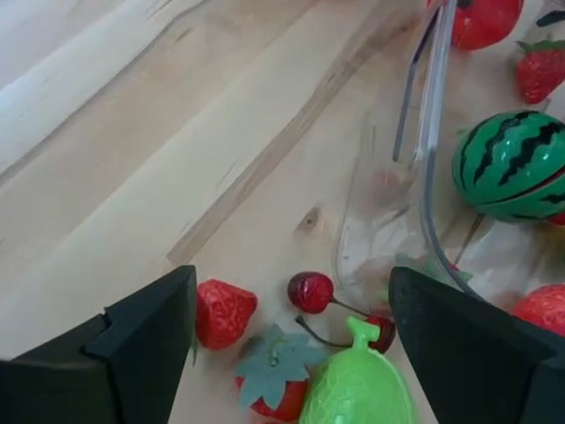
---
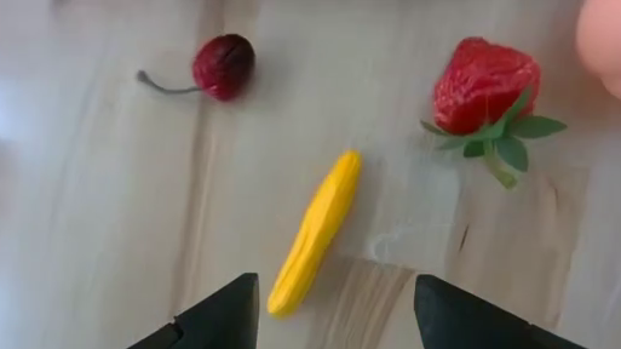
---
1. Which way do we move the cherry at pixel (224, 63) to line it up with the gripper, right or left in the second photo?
right
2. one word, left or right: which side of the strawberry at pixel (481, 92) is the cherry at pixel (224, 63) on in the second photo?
left
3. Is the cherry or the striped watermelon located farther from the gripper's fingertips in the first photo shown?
the striped watermelon
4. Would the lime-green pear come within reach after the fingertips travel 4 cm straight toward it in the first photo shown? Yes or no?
no
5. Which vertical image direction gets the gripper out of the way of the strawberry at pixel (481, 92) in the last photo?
down
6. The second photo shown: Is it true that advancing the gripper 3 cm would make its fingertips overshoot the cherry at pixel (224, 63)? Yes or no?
no
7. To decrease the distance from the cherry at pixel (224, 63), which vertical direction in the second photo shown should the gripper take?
up
